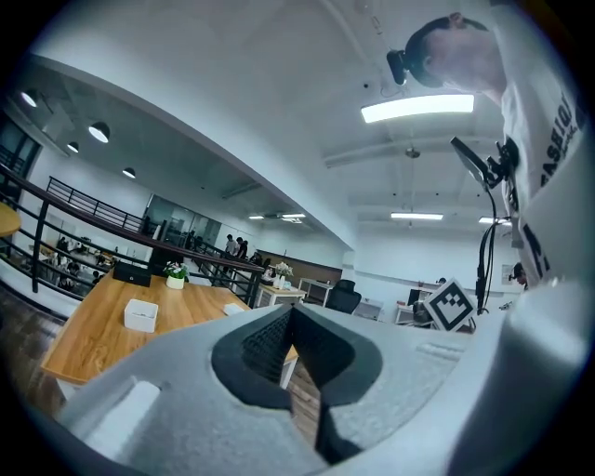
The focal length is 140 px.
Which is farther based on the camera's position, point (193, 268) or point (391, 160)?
point (193, 268)

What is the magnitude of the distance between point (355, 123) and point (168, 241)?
769.8 centimetres

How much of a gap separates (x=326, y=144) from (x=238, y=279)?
3338mm

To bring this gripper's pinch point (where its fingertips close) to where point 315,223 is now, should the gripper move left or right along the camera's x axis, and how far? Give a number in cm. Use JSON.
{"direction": "right", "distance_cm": 44.7}

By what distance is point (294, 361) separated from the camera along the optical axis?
61.7 cm

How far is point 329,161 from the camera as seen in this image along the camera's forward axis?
9.538 feet

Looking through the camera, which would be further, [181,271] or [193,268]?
[193,268]

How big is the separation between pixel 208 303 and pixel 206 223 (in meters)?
6.039

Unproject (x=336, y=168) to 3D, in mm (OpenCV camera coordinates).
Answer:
(982, -1607, 3092)

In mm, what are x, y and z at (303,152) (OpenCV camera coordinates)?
(164, -1565, 2415)

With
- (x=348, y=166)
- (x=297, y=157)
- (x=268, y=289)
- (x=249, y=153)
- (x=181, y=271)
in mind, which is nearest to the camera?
(x=181, y=271)

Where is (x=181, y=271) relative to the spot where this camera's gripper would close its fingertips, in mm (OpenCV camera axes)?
(-851, 208, 759)

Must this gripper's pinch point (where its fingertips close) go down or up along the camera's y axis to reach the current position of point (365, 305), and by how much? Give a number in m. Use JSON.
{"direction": "down", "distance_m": 2.070}

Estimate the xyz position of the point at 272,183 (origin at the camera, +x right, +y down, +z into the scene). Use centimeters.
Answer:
(-31.2, -75.0, 192.3)

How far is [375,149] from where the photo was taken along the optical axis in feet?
7.080

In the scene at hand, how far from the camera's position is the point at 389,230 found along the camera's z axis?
431.2 centimetres

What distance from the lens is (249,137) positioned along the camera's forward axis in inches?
62.46

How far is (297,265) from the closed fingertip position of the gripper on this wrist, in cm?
607.5

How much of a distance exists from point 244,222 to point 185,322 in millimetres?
6349

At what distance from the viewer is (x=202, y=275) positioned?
1368 millimetres

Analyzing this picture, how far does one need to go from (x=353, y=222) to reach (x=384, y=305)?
292.1 cm

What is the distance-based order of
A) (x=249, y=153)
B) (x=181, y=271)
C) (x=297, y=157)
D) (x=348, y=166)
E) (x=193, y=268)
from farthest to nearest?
(x=193, y=268) → (x=348, y=166) → (x=297, y=157) → (x=249, y=153) → (x=181, y=271)

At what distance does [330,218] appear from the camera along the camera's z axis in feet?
10.643

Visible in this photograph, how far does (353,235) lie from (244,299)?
3.860 m

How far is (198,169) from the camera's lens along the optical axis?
4451mm

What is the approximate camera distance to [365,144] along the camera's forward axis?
7.590 ft

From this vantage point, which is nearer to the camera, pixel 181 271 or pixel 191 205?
pixel 181 271
